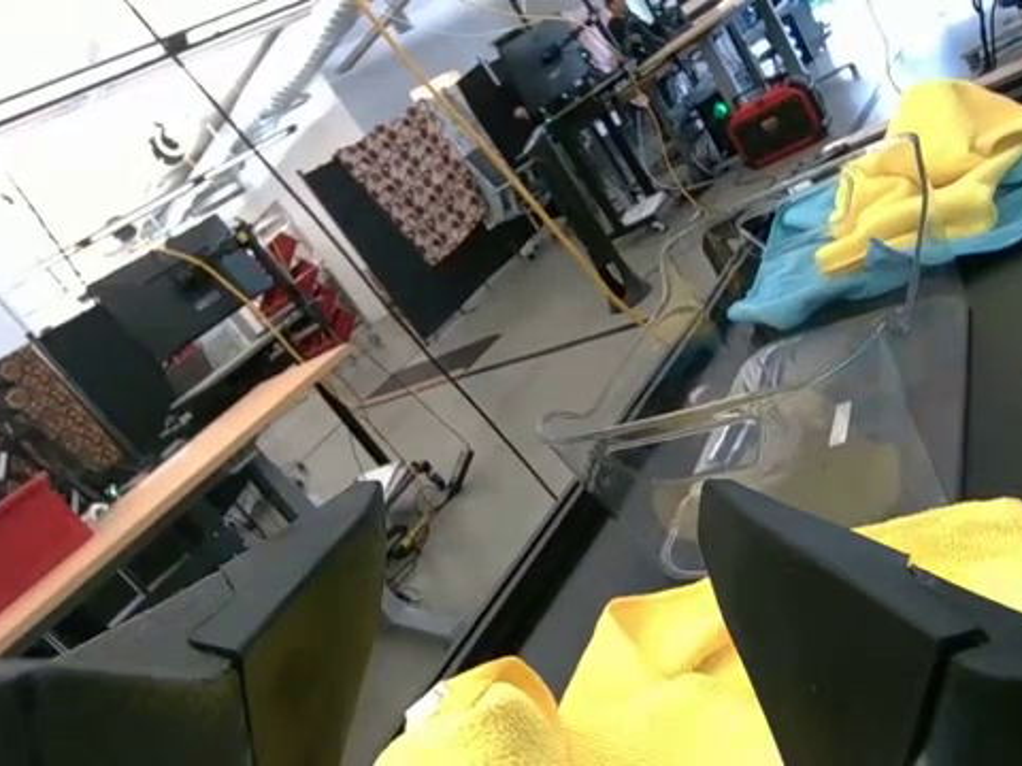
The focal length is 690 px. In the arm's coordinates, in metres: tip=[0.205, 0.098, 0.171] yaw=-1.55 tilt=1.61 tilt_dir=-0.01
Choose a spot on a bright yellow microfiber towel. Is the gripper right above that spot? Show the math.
Bright yellow microfiber towel: at (658, 705)
Spot straight below the gripper: below the picture
Offset right in the picture ≈ -0.036 m
Offset up in the picture ≈ 0.110 m
Picture right, in the arm's axes = (cos(yaw), sin(yaw)) = (cos(-1.55), sin(-1.55)) = (0.021, -1.000)
Picture up, in the arm's axes = (-sin(yaw), cos(yaw)) = (1.000, 0.021)
Move = offset right × picture right + offset up × picture up = -0.036 × (0.021, -1.000) + 0.110 × (1.000, 0.021) = (0.109, 0.038) m
New position = tip + move = (0.205, 0.098) + (0.109, 0.038) = (0.314, 0.136) m
Distance to move = √(0.109² + 0.038²) = 0.115 m
Lined up (within 0.02 m)? 0.115 ≥ 0.02, so no
